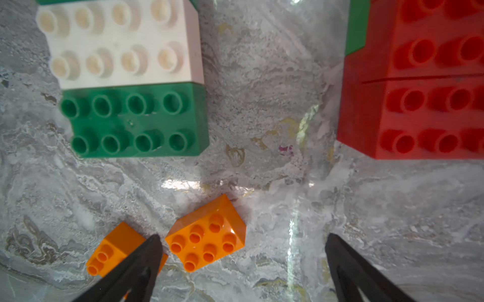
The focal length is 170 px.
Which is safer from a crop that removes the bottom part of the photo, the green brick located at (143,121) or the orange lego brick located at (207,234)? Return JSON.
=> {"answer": "the green brick"}
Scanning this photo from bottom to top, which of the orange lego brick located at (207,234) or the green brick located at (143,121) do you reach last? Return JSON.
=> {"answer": "the green brick"}
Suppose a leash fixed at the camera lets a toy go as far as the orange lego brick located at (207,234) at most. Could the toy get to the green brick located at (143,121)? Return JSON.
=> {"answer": "yes"}
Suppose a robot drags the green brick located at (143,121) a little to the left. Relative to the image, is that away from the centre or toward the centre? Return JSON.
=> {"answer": "away from the centre"}
